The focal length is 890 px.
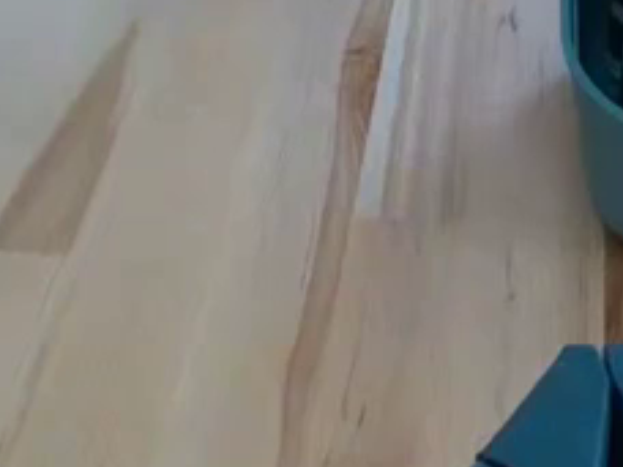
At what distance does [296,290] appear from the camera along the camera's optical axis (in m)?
0.30

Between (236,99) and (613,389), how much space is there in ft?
0.94

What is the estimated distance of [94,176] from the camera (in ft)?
1.14

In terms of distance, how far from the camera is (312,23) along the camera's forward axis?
0.38 meters

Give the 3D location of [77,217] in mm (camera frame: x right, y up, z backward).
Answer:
(-79, 6, -338)

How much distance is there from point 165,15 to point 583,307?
0.22 m

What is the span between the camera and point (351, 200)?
1.050 feet

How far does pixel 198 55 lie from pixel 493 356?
0.596 ft

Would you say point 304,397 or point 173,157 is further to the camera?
point 173,157

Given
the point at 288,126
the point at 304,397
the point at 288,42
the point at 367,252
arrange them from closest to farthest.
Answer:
1. the point at 304,397
2. the point at 367,252
3. the point at 288,126
4. the point at 288,42

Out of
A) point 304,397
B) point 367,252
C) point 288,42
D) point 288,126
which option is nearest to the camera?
point 304,397

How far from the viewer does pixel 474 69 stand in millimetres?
347

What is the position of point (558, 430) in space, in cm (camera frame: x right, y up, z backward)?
(2.2, -1.8, -7.6)

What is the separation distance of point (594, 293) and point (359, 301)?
3.04 inches

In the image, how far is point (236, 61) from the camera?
0.37 metres

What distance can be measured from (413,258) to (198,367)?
7.7cm

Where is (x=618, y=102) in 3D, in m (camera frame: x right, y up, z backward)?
(0.112, 0.048, -0.310)

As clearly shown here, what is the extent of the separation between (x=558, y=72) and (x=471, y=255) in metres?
0.09

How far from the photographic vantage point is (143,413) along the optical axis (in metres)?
0.29

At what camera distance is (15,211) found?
34.5 cm

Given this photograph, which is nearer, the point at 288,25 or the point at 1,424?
the point at 1,424

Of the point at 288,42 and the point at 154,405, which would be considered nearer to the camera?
the point at 154,405

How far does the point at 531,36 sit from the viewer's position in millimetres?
351
